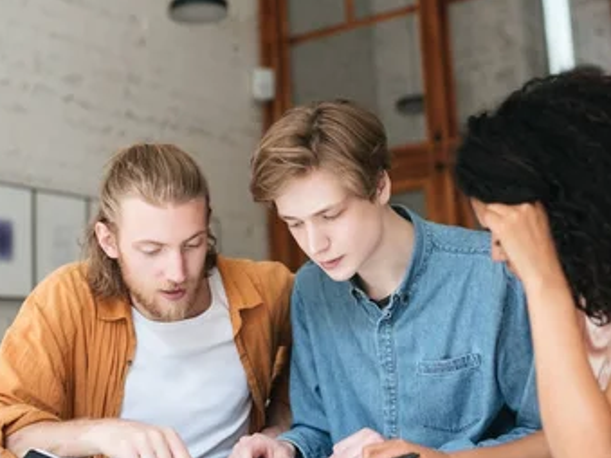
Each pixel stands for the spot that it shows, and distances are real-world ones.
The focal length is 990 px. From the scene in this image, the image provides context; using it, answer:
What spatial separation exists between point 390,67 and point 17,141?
7.93 ft

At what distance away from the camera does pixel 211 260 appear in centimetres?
216

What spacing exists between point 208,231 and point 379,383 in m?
0.46

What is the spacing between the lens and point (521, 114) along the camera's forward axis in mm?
1320

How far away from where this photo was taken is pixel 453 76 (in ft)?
19.2

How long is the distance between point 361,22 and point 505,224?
5.04 meters

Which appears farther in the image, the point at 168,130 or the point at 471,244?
the point at 168,130

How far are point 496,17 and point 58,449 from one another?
182 inches

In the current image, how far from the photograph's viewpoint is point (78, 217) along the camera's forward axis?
486 cm

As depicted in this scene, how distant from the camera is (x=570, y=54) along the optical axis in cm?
543

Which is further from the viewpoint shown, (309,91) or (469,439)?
(309,91)

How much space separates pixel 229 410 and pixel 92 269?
0.40 meters

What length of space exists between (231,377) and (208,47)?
4235mm

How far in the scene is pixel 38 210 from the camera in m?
4.64

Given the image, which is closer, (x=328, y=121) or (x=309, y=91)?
(x=328, y=121)

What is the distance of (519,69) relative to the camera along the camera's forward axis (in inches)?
219

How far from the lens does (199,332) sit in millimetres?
2040

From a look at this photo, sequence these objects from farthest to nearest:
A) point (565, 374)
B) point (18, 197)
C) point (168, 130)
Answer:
point (168, 130)
point (18, 197)
point (565, 374)

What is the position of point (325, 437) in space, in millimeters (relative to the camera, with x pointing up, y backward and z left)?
(-397, -1913, -37)

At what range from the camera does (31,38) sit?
189 inches

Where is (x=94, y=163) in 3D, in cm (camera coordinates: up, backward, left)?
(34, -509, 110)

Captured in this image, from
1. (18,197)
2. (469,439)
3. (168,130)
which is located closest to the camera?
(469,439)

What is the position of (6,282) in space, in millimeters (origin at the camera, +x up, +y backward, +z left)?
(-242, -4423, 1356)
